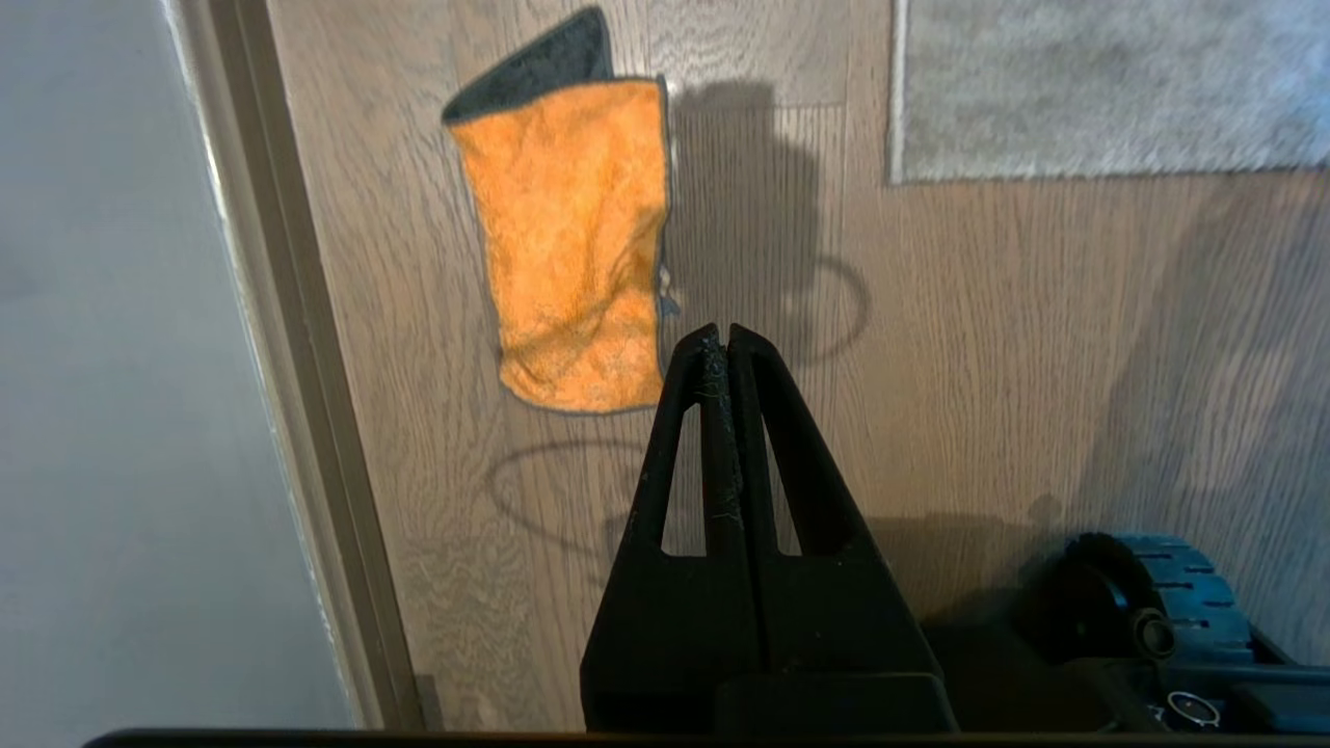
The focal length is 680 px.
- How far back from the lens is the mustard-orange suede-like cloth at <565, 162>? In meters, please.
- Around 0.446 m.
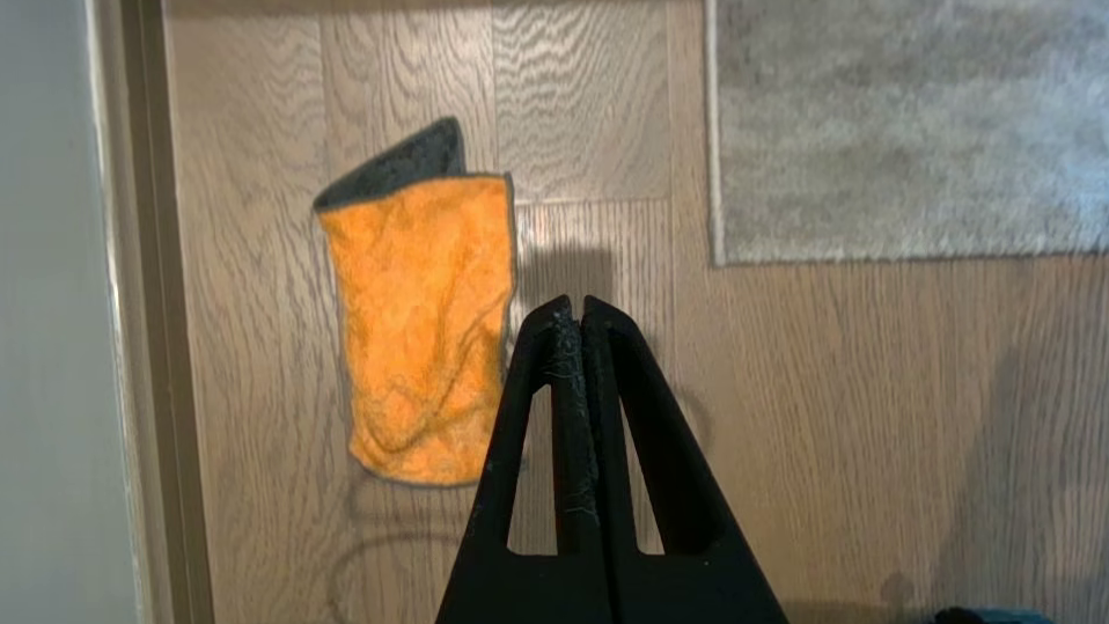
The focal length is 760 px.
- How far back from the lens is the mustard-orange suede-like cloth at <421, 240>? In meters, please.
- Around 0.549 m.
